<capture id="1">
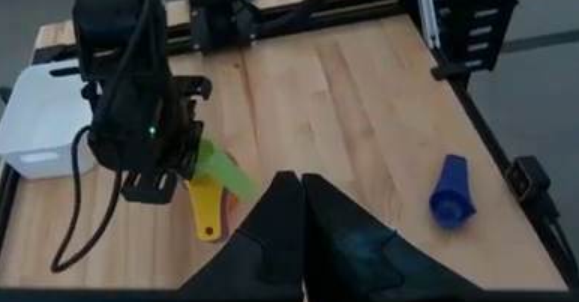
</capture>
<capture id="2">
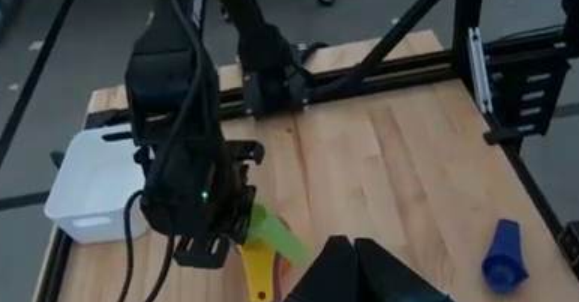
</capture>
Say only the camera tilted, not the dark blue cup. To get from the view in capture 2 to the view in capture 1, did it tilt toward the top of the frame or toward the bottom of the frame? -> Toward the bottom of the frame.
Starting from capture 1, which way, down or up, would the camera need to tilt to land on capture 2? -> Up.
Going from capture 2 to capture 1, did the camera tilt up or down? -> Down.
